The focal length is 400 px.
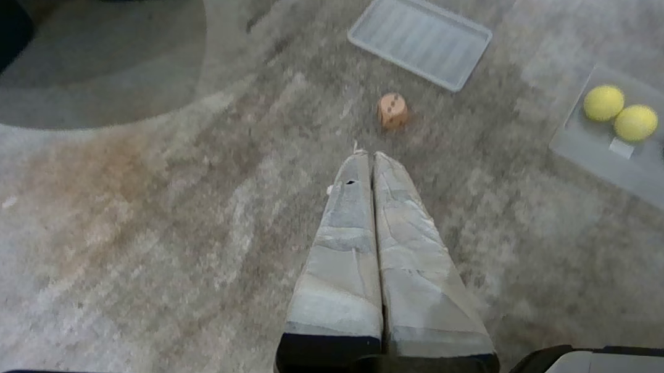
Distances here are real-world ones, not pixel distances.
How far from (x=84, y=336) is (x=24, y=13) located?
70.4 centimetres

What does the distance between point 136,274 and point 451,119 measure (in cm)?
65.3

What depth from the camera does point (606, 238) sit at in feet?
2.309

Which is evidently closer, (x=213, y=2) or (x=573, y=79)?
(x=573, y=79)

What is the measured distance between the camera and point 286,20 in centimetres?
90.1

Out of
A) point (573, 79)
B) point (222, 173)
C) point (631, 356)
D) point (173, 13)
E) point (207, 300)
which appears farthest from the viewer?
point (173, 13)

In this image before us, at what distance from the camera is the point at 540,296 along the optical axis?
66.7cm

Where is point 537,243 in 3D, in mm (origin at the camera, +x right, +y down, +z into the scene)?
(363, 101, 701)

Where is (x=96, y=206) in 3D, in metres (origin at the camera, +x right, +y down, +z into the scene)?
(-0.435, 0.037, 0.732)

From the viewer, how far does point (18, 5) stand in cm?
83.5

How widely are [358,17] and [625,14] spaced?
0.613 meters

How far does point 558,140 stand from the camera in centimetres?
77.6

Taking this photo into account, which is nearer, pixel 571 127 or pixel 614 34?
pixel 571 127

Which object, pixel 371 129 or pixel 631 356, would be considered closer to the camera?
pixel 631 356

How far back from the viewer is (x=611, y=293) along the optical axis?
66.8cm

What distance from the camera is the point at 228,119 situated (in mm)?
801

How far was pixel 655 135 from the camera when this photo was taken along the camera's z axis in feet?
2.554

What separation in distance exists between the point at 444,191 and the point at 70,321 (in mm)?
682

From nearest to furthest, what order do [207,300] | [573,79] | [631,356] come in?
[631,356], [207,300], [573,79]

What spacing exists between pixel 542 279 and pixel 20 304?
887 mm

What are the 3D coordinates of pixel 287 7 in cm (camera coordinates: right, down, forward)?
(-10.3, -41.2, 91.6)

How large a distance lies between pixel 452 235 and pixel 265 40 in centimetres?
57.2

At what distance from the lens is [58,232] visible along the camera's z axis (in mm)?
713
